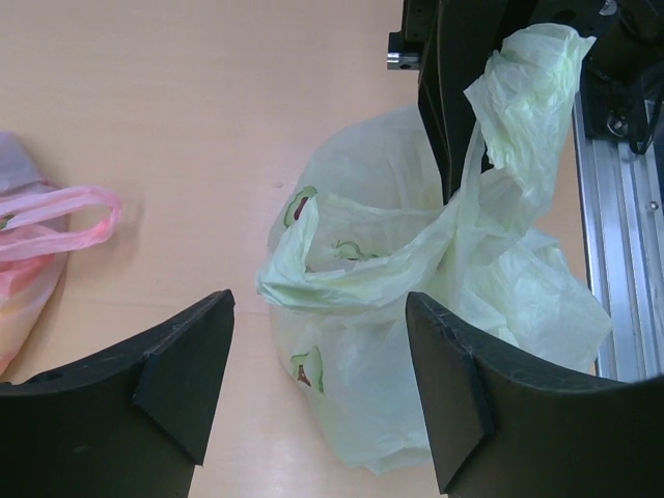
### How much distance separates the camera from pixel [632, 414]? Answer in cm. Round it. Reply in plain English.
Seen from the camera, pixel [632, 414] lies at a depth of 4 centimetres.

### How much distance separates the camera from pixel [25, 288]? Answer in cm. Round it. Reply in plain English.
Seen from the camera, pixel [25, 288] lies at a depth of 36 centimetres.

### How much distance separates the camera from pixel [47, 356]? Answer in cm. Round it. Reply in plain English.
Seen from the camera, pixel [47, 356] lies at a depth of 39 centimetres.

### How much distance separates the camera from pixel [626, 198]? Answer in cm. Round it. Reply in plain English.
Seen from the camera, pixel [626, 198] lies at a depth of 45 centimetres.

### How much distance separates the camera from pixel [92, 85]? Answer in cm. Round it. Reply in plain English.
Seen from the camera, pixel [92, 85] lies at a depth of 47 centimetres.

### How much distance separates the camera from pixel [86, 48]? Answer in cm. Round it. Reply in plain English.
Seen from the camera, pixel [86, 48] lies at a depth of 48 centimetres.

